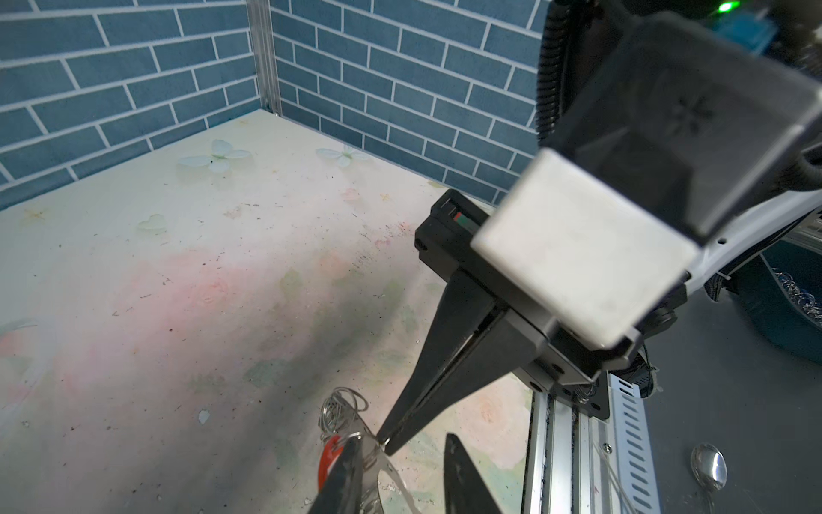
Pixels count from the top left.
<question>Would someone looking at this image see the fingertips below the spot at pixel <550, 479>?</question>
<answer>No.</answer>
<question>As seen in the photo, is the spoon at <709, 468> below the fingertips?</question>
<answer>Yes.</answer>
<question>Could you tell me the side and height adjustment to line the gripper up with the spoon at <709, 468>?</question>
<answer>34.1 centimeters right / 23.3 centimeters down.</answer>
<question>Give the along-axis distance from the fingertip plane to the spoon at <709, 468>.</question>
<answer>Approximately 13.1 centimeters.</answer>
